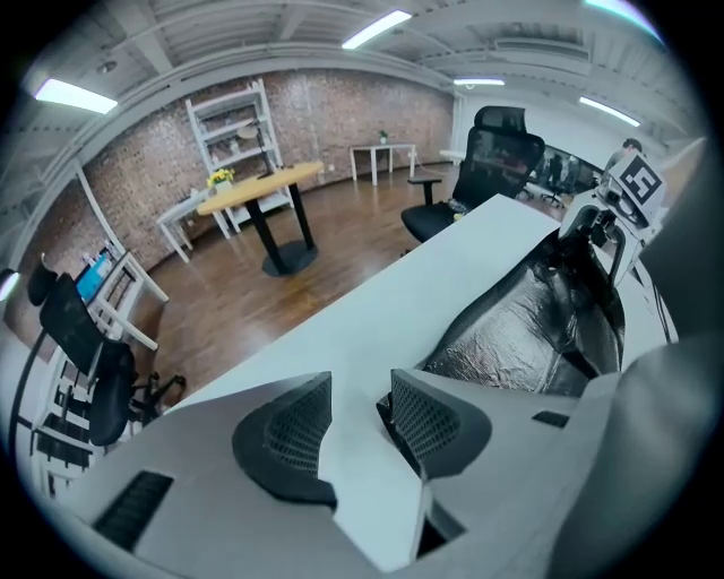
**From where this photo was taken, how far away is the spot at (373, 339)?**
164 mm

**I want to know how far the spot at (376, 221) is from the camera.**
1973 mm

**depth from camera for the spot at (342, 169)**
3236 mm

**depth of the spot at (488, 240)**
253 mm

